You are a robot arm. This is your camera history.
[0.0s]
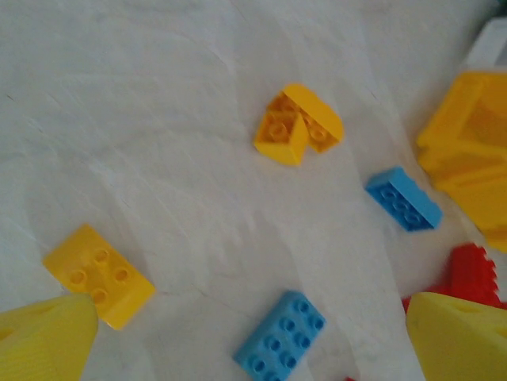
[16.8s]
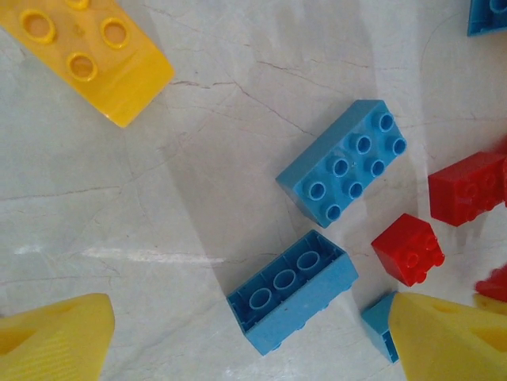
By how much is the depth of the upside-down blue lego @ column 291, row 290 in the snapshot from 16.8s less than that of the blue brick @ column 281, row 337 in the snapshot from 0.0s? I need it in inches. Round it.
2 inches
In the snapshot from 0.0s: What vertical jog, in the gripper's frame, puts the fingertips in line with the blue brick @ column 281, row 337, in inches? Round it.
Down: 4 inches
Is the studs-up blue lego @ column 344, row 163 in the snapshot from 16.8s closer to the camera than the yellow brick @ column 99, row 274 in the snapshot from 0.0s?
Yep
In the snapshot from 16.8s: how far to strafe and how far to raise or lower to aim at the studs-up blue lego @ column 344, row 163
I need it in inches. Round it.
Right: 2 inches, then up: 1 inch
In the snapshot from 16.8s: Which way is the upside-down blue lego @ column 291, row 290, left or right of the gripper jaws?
Right
